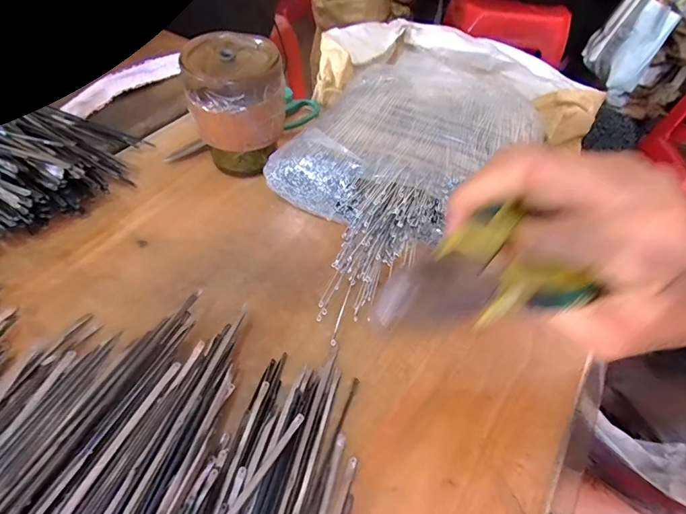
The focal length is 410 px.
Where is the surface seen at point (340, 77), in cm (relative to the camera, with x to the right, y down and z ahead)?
(-0.3, -21.6, 49.2)

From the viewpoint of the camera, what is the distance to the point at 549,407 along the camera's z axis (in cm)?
28.2

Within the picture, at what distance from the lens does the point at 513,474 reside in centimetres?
25.3

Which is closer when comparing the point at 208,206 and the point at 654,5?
the point at 208,206

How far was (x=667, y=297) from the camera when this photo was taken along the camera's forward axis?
0.152 m

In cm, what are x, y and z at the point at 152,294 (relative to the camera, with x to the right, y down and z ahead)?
(-14.9, 2.9, 32.0)

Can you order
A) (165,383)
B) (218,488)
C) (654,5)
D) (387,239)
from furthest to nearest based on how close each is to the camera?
1. (654,5)
2. (387,239)
3. (165,383)
4. (218,488)

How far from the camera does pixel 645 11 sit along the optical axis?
148.5 centimetres

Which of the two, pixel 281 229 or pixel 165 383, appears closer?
pixel 165 383

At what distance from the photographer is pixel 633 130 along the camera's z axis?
1.519 m

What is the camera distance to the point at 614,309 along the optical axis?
0.159 m

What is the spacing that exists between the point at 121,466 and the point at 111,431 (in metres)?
0.020

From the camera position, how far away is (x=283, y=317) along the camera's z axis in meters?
0.315

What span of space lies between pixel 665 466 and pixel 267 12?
108.3 centimetres

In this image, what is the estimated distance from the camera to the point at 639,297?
6.03 inches

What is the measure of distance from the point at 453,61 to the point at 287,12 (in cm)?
230.4

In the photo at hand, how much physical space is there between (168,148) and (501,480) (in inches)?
16.54

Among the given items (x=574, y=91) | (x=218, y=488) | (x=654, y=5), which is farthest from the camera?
(x=654, y=5)

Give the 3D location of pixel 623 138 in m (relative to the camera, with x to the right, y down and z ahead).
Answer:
(1.052, -0.447, 1.539)

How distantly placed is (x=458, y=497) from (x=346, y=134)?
0.285 metres

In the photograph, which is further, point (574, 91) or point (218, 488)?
point (574, 91)

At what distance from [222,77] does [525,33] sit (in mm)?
1309

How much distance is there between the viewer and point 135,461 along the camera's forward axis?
22.4 cm
